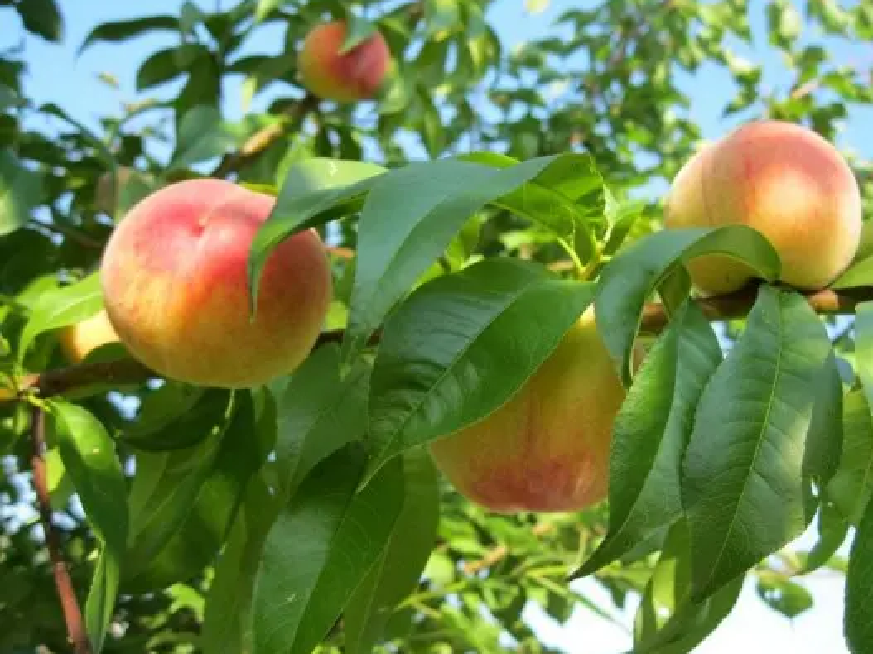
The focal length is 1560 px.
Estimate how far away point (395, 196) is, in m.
0.424
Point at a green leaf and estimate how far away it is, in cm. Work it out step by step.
Location: (756, 441)
Edge pixels: (716, 590), (792, 292)
Apparent size = sqrt((792 - 716)^2 + (590 - 292)^2) = 308 px
Physical size ≈ 7.8 cm
Depth = focal length * physical size / apparent size = 1560 * 7.8 / 308 = 39.5 cm
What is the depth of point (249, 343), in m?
0.529
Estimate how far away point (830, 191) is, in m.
0.542
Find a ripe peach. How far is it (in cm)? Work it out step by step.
Location: (211, 287)
Edge pixels: (111, 235), (315, 340)
Apparent size = sqrt((315 - 111)^2 + (340 - 235)^2) = 229 px
Physical size ≈ 7.8 cm
Depth = focal length * physical size / apparent size = 1560 * 7.8 / 229 = 53.1 cm
